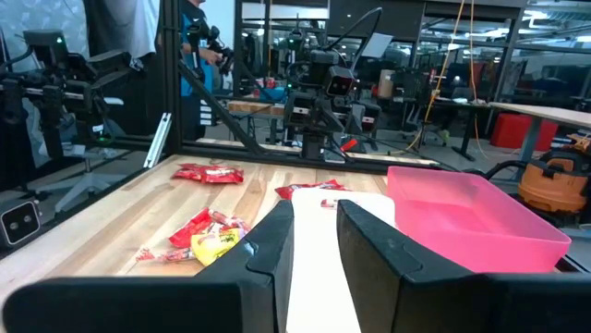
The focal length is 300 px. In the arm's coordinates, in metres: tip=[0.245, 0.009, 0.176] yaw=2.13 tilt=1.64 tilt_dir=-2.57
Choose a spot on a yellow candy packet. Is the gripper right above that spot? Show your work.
Yellow candy packet: at (212, 244)
Spot straight below the gripper: below the picture
Error right in the picture ≈ -0.097 m
Error up in the picture ≈ 0.231 m
Picture right, in the arm's axes = (cos(yaw), sin(yaw)) = (cos(2.13), sin(2.13)) = (-0.531, 0.848)
Picture up, in the arm's axes = (-sin(yaw), cos(yaw)) = (-0.848, -0.531)
Move = error right × picture right + error up × picture up = -0.097 × (-0.531, 0.848) + 0.231 × (-0.848, -0.531) = (-0.144, -0.205) m
Target = tip + move = (0.245, 0.009) + (-0.144, -0.205) = (0.101, -0.196) m
Length of the move = √((-0.144)² + (-0.205)²) = 0.251 m
Lined up (within 0.02 m)? 0.251 ≥ 0.02, so no
